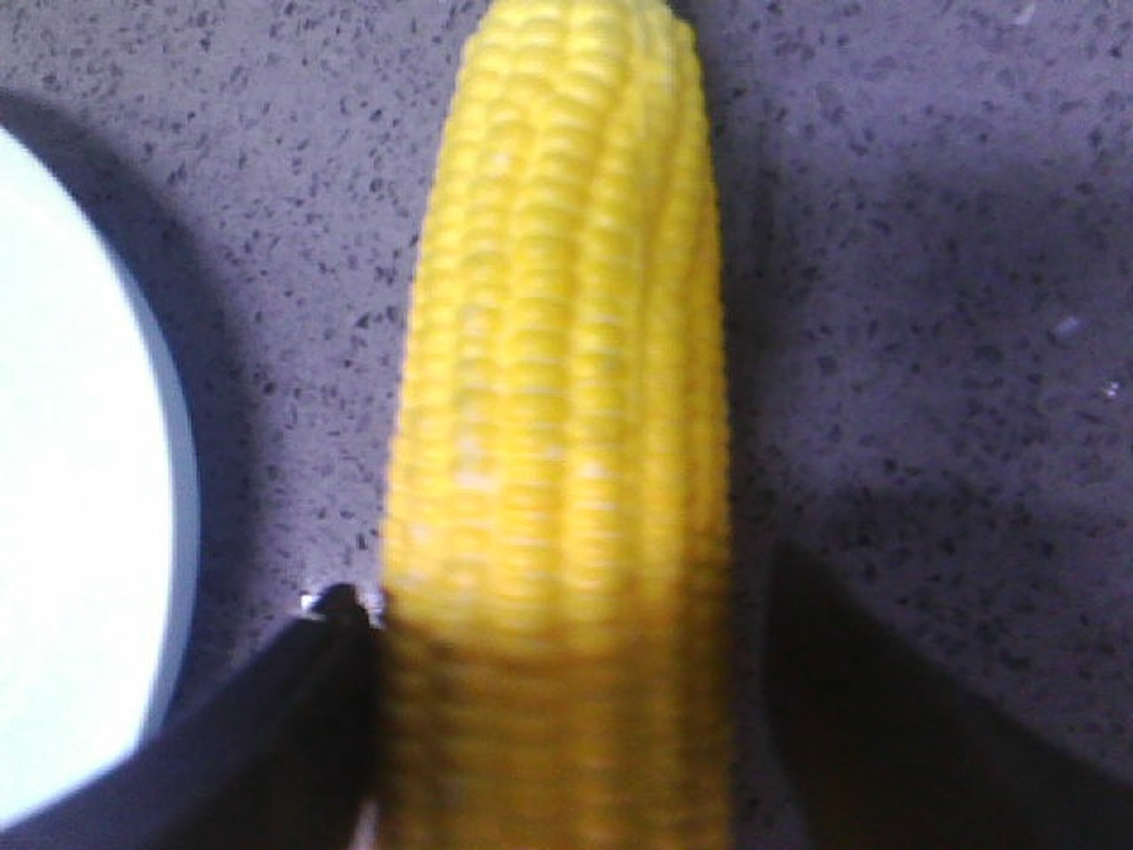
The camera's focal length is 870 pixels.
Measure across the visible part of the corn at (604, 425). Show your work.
Physical span ≈ 4.4 cm
Endpoints: (399, 425), (724, 425)
Apparent span = 724 − 399 = 325 px
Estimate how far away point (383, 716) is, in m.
0.10
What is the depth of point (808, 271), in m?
0.15
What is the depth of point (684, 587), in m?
0.11
